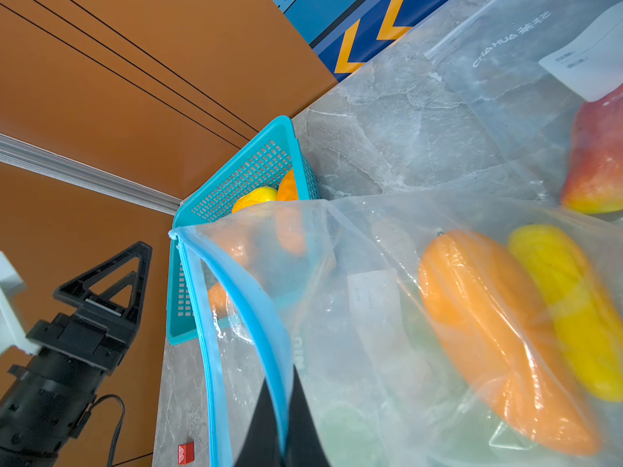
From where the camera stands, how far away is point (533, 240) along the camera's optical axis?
239 mm

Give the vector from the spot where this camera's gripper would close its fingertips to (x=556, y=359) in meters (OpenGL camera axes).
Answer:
(0.182, -0.034, -0.113)

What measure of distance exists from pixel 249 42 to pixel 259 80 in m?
0.069

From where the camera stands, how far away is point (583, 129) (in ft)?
0.806

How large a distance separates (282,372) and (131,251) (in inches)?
8.66

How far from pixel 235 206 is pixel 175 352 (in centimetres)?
38.9

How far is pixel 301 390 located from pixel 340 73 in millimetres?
532

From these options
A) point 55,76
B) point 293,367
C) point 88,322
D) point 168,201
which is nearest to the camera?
point 293,367

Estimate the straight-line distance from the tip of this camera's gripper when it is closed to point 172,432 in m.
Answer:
0.653

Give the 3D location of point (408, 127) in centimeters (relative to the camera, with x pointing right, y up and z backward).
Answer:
(13.3, 13.9, -38.3)

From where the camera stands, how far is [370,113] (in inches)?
16.83

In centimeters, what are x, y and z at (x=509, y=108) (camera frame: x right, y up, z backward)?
(21.8, 13.0, -31.6)

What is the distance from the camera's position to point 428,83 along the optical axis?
0.380 m

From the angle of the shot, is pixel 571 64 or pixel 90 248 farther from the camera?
pixel 90 248

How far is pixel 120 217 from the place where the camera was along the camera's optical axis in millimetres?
681

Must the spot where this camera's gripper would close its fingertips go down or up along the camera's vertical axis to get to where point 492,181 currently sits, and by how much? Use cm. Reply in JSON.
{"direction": "up", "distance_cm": 10.2}

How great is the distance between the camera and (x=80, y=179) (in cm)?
61.2

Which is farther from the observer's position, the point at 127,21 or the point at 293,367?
the point at 127,21

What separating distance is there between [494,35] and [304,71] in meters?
0.280

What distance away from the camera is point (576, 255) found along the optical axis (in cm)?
22.6

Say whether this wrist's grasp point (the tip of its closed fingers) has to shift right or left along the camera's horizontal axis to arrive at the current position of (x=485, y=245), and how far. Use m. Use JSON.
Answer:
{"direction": "right", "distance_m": 0.159}

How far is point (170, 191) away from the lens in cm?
76.3

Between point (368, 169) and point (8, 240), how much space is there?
0.740 metres

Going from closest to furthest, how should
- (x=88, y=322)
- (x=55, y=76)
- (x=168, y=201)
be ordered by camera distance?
(x=88, y=322) < (x=55, y=76) < (x=168, y=201)

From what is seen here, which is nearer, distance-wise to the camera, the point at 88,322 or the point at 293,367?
the point at 293,367

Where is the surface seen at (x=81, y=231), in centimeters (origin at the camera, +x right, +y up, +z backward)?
(-57.9, 0.4, -59.7)

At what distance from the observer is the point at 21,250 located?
49.9 centimetres
